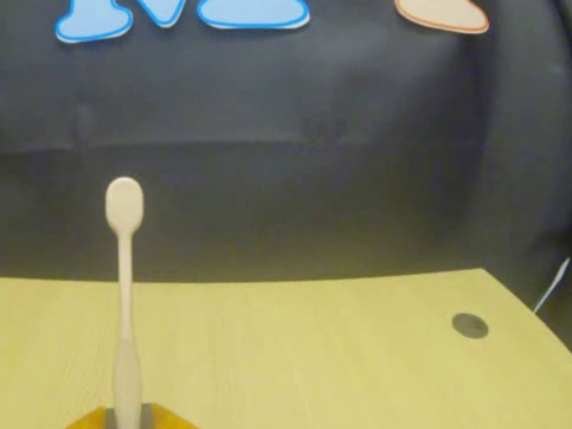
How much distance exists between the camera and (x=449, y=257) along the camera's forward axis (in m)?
0.617

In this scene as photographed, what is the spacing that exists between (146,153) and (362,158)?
0.305m

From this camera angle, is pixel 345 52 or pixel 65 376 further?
pixel 345 52

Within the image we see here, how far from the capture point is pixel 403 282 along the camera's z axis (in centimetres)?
53.5

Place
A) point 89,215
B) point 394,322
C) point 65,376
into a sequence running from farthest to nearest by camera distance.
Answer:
point 89,215, point 394,322, point 65,376

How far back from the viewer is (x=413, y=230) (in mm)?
590

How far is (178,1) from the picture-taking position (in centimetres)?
44.2

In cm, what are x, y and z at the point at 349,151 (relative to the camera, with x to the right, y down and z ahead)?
(9.6, -9.8, 53.4)

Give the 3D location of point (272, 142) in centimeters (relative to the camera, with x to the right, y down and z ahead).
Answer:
(-1.4, -10.9, 51.6)

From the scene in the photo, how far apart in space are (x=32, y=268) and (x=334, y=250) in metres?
0.475

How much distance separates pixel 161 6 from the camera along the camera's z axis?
1.442ft

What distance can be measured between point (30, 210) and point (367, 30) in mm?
589

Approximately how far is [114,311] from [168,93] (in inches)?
12.91

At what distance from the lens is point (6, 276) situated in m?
0.486

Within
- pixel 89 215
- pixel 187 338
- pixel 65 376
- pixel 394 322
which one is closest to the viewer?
pixel 65 376

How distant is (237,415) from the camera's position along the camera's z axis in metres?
0.267

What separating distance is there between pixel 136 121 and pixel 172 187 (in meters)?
0.115

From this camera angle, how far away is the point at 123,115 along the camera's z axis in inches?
18.39

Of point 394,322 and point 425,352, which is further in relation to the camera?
point 394,322

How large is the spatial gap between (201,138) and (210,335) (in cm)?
29.0

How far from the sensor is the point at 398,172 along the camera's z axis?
1.819ft

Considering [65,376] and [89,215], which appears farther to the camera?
[89,215]

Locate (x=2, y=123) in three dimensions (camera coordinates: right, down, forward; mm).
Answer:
(-395, -162, 428)
